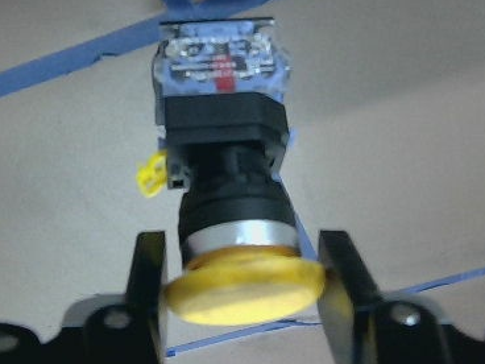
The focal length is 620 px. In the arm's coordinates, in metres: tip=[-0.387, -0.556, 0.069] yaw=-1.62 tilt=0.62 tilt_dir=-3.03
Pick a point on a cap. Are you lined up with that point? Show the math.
Cap: pixel (243, 289)
Where the gripper would land, going straight down: (243, 261)
Gap right in the picture ≈ -0.003 m
Gap up in the picture ≈ 0.024 m, after correcting for the viewing angle (in raw pixels, the point is below the landing spot)
Picture right, in the arm's axes = (cos(yaw), sin(yaw)) = (cos(-1.62), sin(-1.62)) = (-0.049, -0.999)
Picture up, in the arm's axes = (-sin(yaw), cos(yaw)) = (0.999, -0.049)
Move = gap right × picture right + gap up × picture up = -0.003 × (-0.049, -0.999) + 0.024 × (0.999, -0.049) = (0.024, 0.002) m
New position = tip + move = (-0.387, -0.556) + (0.024, 0.002) = (-0.363, -0.554) m
Distance to move = √(0.024² + 0.002²) = 0.024 m
Lined up (within 0.02 m)? 0.024 ≥ 0.02, so no
